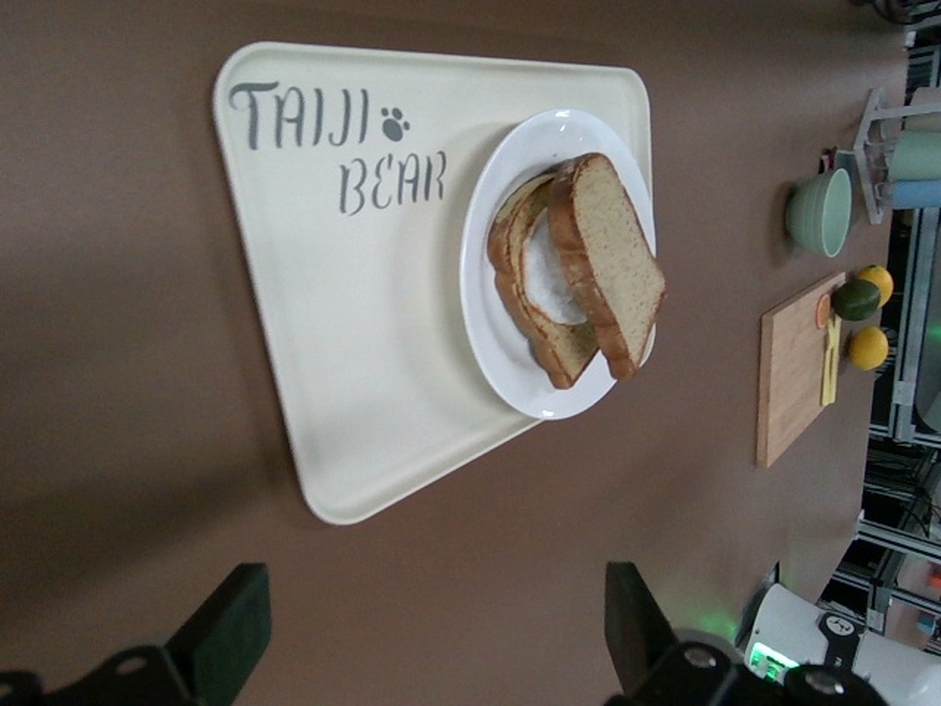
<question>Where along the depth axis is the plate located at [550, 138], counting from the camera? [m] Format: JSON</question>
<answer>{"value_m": 0.419}</answer>
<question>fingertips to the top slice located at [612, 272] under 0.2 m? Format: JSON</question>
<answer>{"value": false}</answer>
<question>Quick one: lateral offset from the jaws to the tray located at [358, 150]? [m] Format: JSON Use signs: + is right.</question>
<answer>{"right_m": -0.059}</answer>
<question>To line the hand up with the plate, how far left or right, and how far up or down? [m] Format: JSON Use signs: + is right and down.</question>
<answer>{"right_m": 0.065, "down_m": -0.202}</answer>
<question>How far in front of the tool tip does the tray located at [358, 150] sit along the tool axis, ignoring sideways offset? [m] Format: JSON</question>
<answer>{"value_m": 0.183}</answer>
